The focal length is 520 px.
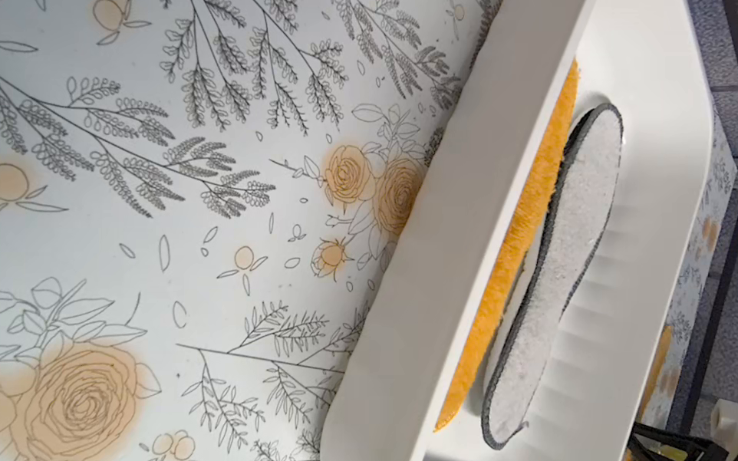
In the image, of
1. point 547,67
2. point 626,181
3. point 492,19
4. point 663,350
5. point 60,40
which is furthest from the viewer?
point 663,350

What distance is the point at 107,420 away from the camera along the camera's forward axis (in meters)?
0.19

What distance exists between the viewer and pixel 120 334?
187mm

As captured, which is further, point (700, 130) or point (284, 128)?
point (700, 130)

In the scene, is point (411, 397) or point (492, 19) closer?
point (411, 397)

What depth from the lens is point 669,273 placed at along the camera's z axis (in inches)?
15.85

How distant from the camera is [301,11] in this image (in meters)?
0.22

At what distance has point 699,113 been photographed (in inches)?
15.52

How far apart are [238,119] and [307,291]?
83mm

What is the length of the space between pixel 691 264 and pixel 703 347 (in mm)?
174

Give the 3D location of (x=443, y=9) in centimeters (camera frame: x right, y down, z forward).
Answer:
(4.0, -11.3, 28.1)

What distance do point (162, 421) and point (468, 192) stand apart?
0.16 metres

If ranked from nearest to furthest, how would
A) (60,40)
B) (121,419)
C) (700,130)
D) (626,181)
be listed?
(60,40) → (121,419) → (700,130) → (626,181)

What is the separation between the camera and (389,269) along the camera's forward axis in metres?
0.27

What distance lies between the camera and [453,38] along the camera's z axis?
290 mm

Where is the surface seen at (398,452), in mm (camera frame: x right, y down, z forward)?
(11, 83, 209)

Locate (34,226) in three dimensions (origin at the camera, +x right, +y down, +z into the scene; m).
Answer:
(-0.108, -0.001, 0.162)

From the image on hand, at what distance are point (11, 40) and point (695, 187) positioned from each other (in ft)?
1.47

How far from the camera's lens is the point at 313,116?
0.23 meters

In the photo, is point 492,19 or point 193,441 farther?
point 492,19

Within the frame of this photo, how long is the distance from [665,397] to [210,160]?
2.306ft

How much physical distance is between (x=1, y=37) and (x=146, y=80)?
4.3 centimetres

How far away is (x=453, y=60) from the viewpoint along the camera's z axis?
0.29 metres
